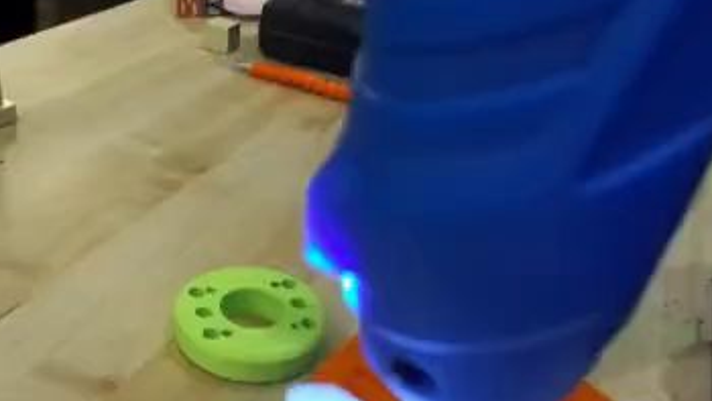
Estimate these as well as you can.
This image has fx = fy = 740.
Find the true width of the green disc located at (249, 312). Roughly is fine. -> Around 86 mm, I'd say.
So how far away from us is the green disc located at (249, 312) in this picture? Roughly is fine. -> Close to 448 mm.
